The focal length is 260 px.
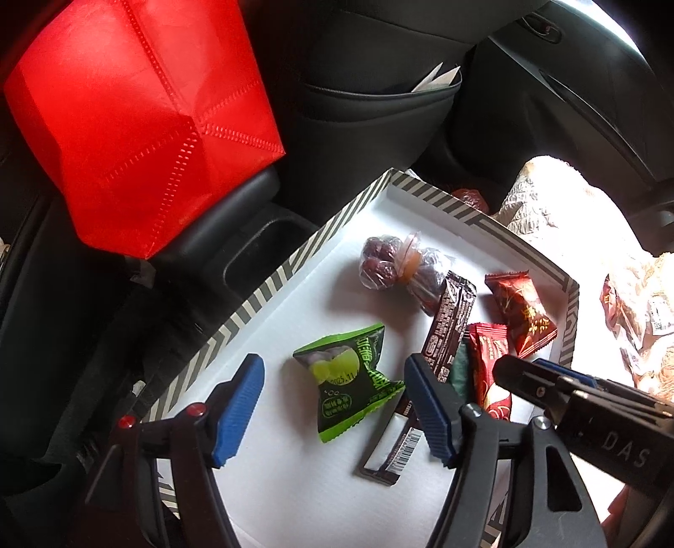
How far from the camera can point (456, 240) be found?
0.744ft

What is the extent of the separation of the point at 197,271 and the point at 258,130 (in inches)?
4.75

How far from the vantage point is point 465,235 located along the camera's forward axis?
22.5 cm

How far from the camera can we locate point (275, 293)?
183mm

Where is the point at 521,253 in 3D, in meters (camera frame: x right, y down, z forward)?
(0.177, -0.034, 0.194)

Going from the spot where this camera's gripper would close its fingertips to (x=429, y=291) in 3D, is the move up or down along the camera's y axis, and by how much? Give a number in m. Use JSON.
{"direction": "up", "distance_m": 0.034}

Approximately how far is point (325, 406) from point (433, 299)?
9.9 cm

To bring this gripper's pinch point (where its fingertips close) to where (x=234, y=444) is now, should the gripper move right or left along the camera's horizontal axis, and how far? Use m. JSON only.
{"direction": "left", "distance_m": 0.033}

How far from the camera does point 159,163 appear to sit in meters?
0.11

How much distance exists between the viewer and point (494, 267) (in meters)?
0.21

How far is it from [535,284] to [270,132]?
274 millimetres

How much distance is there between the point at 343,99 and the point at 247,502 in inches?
11.95

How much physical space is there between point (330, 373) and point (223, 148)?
154 mm

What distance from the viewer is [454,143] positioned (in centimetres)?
59.4

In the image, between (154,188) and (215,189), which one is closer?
(154,188)

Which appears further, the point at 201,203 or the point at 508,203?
the point at 508,203

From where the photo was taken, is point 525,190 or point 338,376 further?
point 525,190

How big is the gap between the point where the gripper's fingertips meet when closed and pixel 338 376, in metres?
0.02

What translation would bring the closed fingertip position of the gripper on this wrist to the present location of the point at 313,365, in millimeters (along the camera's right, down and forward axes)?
(-11, 11, 20)

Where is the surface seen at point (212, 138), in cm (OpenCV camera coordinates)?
(-7.2, -9.1, 12.4)

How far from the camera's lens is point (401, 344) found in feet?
0.59

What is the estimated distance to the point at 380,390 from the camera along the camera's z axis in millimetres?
140

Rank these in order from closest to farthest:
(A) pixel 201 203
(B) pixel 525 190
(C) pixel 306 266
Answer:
(A) pixel 201 203 < (C) pixel 306 266 < (B) pixel 525 190

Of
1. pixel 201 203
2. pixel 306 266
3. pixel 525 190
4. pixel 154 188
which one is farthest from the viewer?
pixel 525 190

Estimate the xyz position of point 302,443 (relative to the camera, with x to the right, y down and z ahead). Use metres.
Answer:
(-0.020, 0.100, 0.146)

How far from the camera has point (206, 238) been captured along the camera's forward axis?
0.18m

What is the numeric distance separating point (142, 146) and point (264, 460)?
205 millimetres
